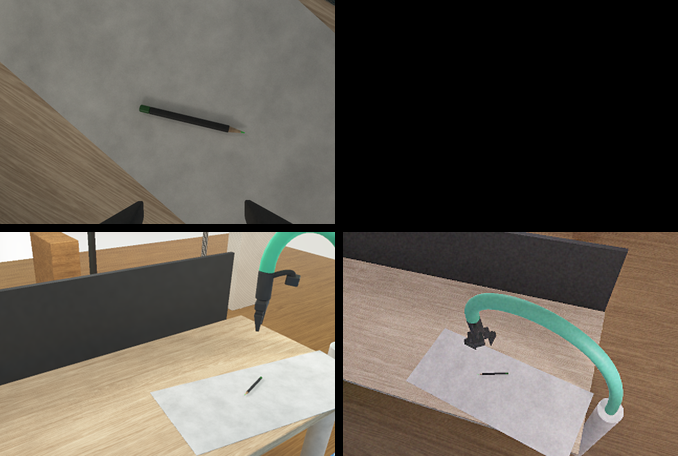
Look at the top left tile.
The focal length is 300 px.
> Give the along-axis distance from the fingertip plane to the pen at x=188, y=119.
Ignoring sideways offset, the pen at x=188, y=119 is ahead of the fingertips along the tool axis by 19.4 centimetres.
